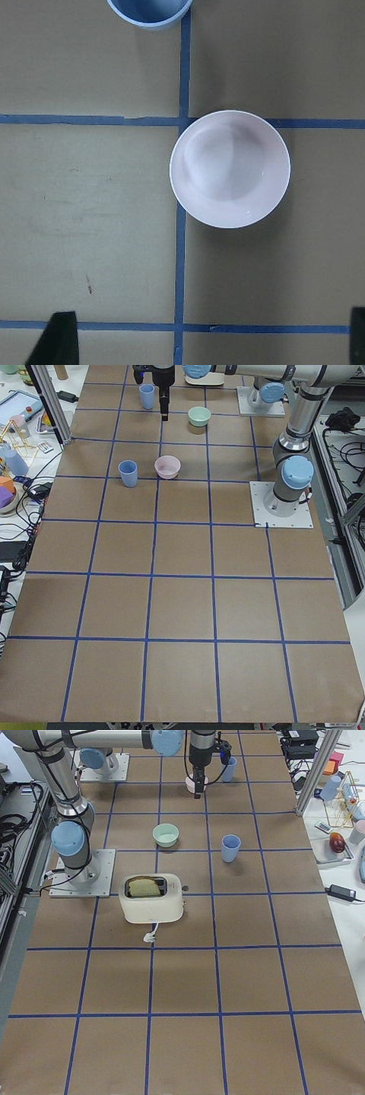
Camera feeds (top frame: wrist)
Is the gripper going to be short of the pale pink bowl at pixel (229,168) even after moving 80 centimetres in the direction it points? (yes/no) no
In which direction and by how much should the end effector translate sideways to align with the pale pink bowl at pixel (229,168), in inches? 1.7 inches to the right
